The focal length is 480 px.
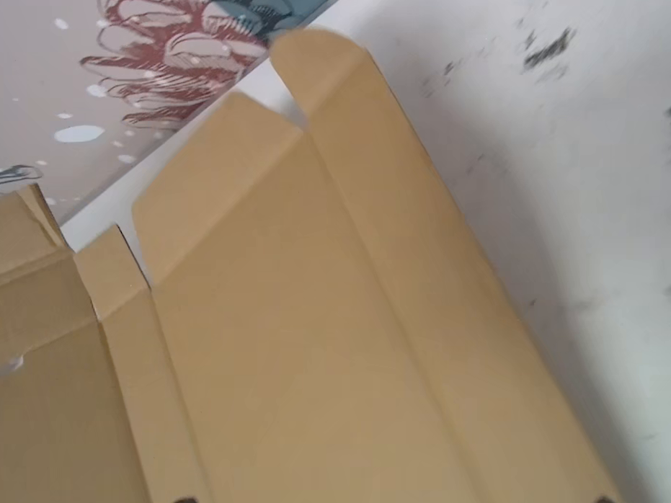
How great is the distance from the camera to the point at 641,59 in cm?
20.7

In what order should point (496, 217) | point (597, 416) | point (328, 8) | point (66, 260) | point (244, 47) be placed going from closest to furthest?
point (597, 416), point (496, 217), point (66, 260), point (328, 8), point (244, 47)

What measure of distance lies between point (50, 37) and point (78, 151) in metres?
0.184

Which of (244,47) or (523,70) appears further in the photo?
(244,47)

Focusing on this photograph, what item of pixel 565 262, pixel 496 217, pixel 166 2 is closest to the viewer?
pixel 565 262

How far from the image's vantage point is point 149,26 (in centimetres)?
48.5

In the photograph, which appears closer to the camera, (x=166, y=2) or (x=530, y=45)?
(x=530, y=45)

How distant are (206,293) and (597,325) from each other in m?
0.232

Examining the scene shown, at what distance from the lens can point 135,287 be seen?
36.7 cm

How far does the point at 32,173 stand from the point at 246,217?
0.535 meters

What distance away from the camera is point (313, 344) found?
0.265 meters

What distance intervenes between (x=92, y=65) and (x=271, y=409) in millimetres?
423

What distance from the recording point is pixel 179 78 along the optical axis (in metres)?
0.542

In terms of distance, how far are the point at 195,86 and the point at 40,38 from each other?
142 millimetres

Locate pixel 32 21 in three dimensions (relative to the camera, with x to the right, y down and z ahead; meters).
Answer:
(-0.278, -0.201, 0.488)

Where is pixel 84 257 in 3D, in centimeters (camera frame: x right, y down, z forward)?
(-18.1, 0.4, 38.2)

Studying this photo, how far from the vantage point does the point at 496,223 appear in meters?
0.241

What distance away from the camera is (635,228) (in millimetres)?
192

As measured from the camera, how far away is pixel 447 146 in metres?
0.275

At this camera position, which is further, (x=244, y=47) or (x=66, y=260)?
(x=244, y=47)

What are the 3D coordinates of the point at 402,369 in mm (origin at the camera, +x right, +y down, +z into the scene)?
(33, 52, 230)

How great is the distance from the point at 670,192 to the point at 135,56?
1.647ft

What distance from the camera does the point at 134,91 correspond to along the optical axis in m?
0.564
